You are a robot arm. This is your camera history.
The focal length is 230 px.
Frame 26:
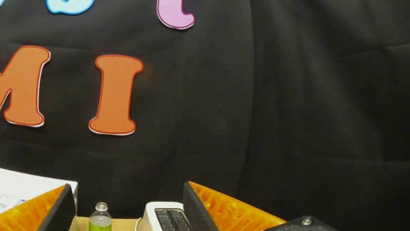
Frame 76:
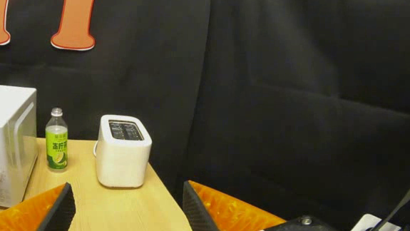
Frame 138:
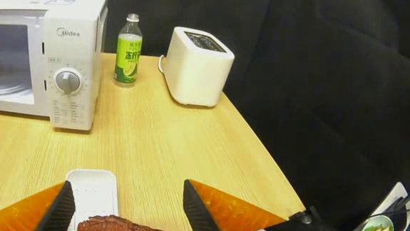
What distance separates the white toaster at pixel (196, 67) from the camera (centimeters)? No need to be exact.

About 46 centimeters

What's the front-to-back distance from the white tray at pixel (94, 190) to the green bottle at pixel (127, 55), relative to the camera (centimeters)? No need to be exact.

About 20 centimeters

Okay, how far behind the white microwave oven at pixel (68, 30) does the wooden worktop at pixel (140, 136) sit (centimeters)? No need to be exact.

About 16 centimeters

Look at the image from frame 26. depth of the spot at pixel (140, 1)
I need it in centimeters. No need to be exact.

About 66 centimeters

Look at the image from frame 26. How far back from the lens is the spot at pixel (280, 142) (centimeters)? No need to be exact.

About 77 centimeters

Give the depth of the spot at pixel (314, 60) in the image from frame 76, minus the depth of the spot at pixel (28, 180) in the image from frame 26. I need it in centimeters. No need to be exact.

23 centimeters

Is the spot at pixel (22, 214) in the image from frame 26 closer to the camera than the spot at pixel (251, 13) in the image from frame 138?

Yes

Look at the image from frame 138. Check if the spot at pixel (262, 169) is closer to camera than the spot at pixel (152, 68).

Yes

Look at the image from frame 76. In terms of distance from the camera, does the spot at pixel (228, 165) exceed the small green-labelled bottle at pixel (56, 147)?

Yes

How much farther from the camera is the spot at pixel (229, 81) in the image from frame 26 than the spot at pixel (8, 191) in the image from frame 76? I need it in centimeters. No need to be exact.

56 centimeters

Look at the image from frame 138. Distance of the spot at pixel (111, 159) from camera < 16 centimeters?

No

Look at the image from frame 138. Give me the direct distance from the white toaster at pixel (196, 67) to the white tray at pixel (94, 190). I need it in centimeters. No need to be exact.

About 33 centimeters

